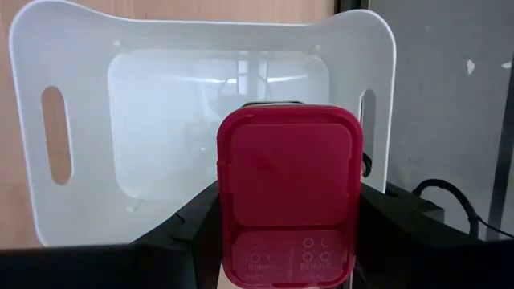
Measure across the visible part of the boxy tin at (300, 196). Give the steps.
True size ≈ 4.6 cm
Edge pixels: (219, 196), (359, 196)
Size in pixels = 359 − 219 = 140 px
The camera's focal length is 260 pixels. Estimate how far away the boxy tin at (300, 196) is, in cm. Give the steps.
Distance from the camera = focal length × true size / size in pixels = 260 × 4.6 / 140 = 8.5 cm
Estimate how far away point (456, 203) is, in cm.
24.8
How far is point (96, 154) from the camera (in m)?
0.188
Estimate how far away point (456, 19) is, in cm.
22.1
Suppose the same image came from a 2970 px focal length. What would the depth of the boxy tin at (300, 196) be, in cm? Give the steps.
Distance from the camera = focal length × true size / size in pixels = 2970 × 4.6 / 140 = 97.6 cm
